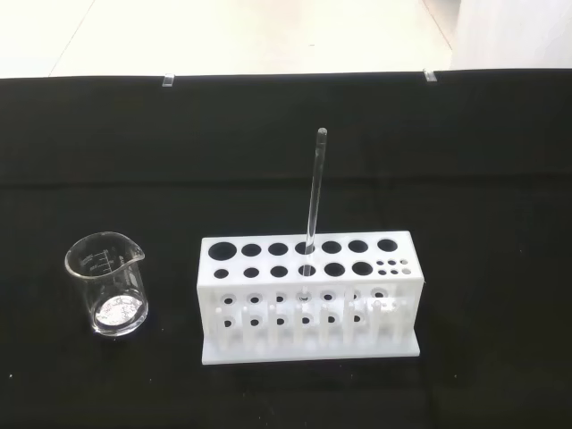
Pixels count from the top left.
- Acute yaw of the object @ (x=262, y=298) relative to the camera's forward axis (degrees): 88
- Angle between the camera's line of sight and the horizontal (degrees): 41
